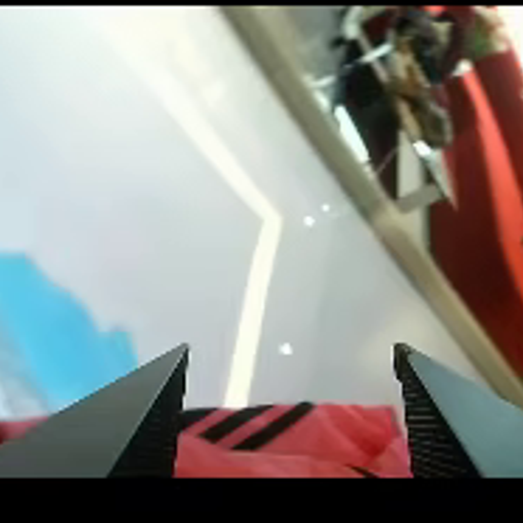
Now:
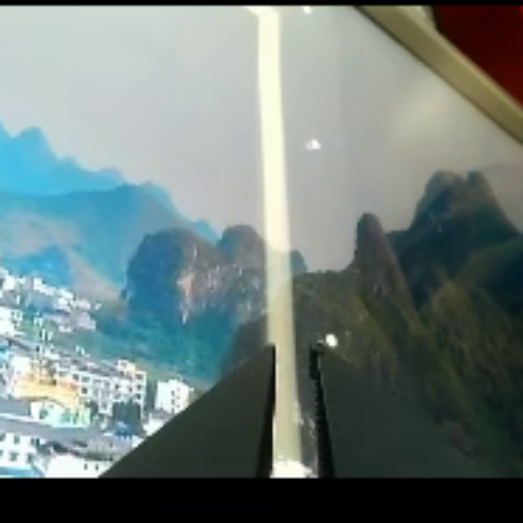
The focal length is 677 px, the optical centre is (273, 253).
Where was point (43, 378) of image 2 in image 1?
out of view
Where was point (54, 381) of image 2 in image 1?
out of view
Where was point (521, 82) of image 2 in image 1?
[501, 342]
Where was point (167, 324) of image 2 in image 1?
out of view
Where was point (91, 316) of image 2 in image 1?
out of view
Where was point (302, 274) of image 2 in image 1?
out of view
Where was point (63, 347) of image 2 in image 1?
out of view
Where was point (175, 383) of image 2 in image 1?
out of view
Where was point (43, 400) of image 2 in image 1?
out of view
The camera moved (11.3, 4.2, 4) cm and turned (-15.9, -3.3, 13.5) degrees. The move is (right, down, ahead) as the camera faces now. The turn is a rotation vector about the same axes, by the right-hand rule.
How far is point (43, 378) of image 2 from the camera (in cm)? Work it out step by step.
Match in image 1: out of view, so can't triangulate
Depth by eye ≈ 34.9 cm
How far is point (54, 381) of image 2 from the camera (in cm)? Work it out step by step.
Match in image 1: out of view, so can't triangulate
Depth by eye ≈ 35.2 cm
